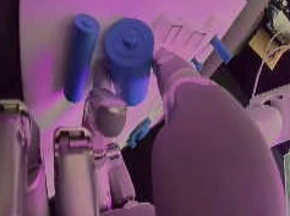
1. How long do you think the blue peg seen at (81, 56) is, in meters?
About 0.047 meters.
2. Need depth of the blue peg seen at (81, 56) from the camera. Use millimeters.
About 86 millimeters.
